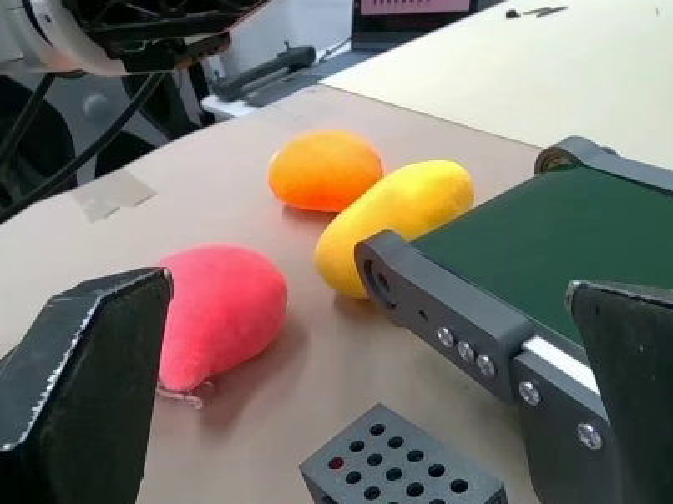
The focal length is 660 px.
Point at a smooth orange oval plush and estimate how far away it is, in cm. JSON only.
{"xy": [324, 169], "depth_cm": 43.2}
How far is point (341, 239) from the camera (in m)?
0.339
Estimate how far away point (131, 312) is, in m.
0.084
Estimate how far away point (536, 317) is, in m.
0.204
